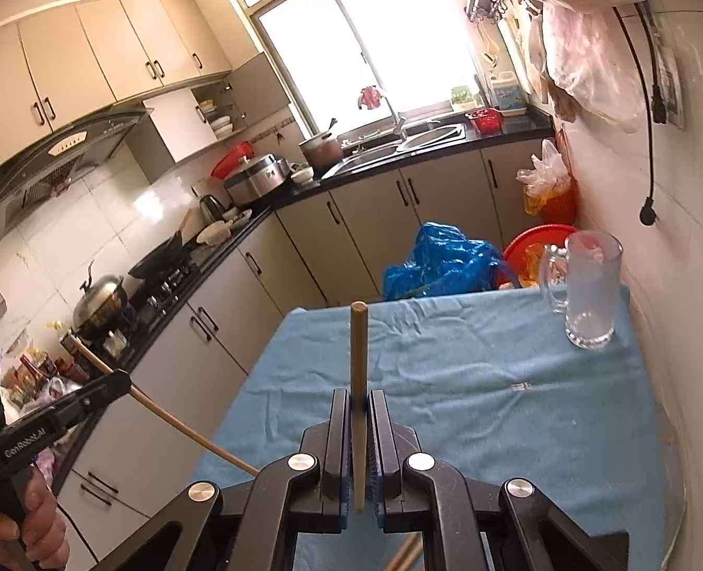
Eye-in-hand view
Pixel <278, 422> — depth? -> approx. 49.6 cm
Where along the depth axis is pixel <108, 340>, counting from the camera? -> approx. 91.8 cm
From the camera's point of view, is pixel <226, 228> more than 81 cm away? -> yes
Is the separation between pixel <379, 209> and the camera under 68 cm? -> no
